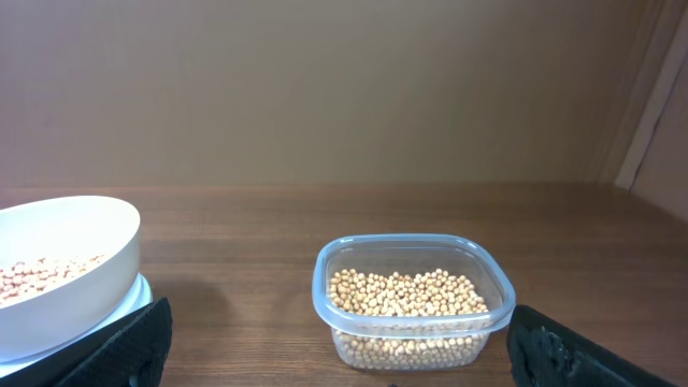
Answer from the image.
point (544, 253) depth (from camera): 44.7 centimetres
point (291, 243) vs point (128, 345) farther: point (291, 243)
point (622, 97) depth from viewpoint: 59.2 centimetres
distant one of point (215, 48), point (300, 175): point (300, 175)
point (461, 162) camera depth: 63.2 centimetres
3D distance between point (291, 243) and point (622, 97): 61.0 centimetres
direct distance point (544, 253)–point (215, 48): 55.1 centimetres
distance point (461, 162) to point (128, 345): 62.3 centimetres
